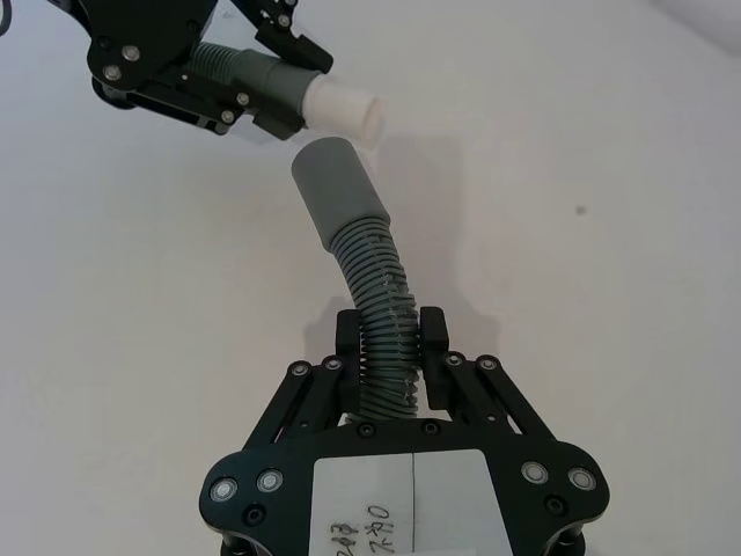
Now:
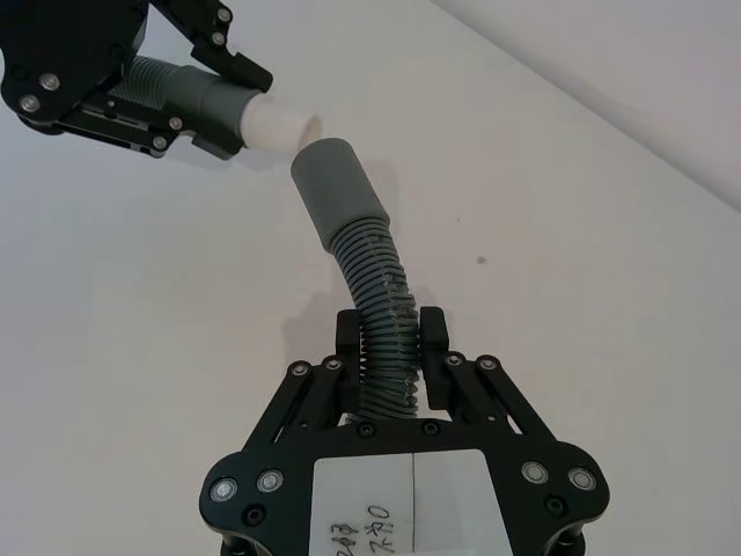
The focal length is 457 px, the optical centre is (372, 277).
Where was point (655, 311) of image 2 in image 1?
out of view
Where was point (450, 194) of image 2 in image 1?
[571, 116]
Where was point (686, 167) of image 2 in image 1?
out of view
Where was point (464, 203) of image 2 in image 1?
[588, 127]
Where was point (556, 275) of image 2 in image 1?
[703, 212]
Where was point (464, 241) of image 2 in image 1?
[588, 170]
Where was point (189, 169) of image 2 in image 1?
hidden
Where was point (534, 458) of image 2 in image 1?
on the gripper
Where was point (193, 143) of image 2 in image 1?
moved
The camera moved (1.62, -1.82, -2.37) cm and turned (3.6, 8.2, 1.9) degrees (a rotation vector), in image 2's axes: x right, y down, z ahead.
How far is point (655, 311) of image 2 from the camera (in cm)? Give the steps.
Same point in image 1: out of view, so can't triangulate
Estimated depth ≈ 23.4 cm
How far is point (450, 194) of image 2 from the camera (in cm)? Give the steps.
Same point in image 1: (571, 116)
Lens distortion: small
Corrected for the turn = (571, 116) rotated by (-3.6, -8.2, -1.9) degrees = (490, 150)
Disparity in y = 150 - 194 = -44 px
Pixels from centre = 150 - 277 = -127 px
Depth = (focal length · move down - pixels from centre · move ahead) / disparity = (457 · (-1.82) - (-127) · (-2.37)) / (-44) = (-831.74 - 300.99) / (-44) = -1132.73 / (-44) = 25.7 cm
